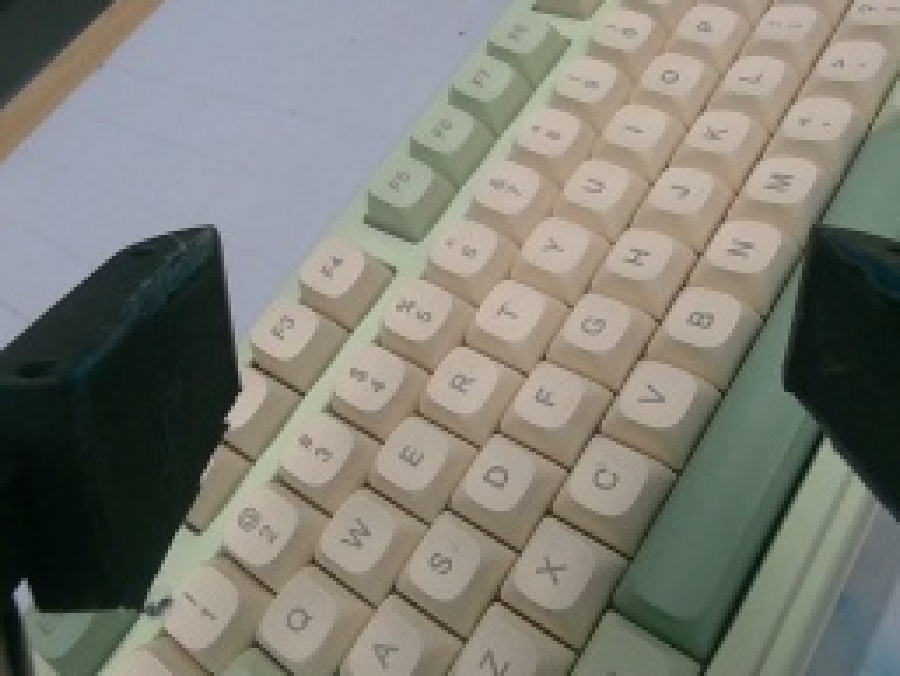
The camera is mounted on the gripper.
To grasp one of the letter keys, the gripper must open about 16 mm.
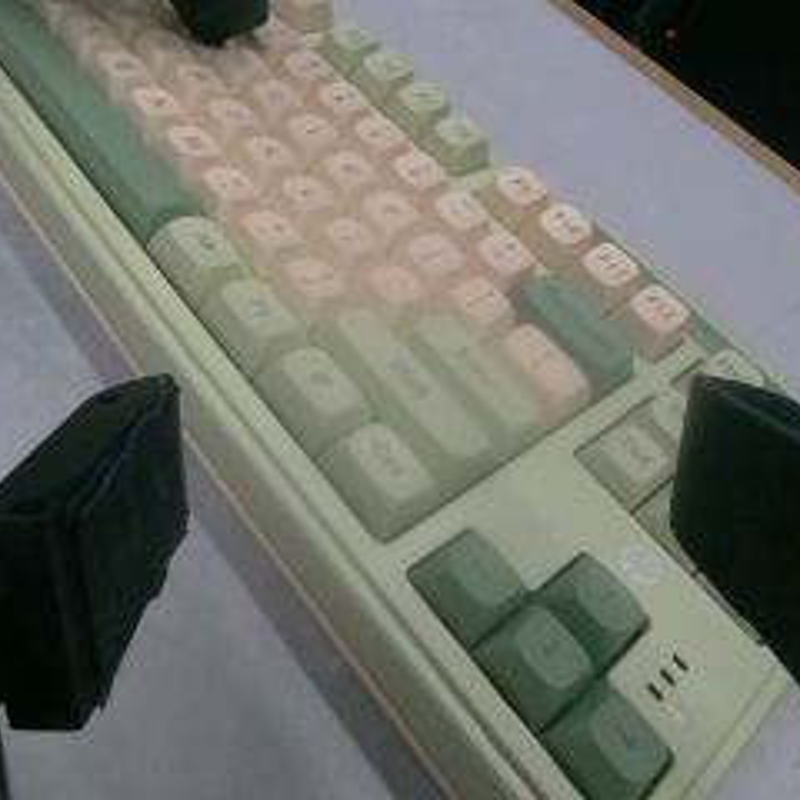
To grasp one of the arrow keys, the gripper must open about 16 mm.
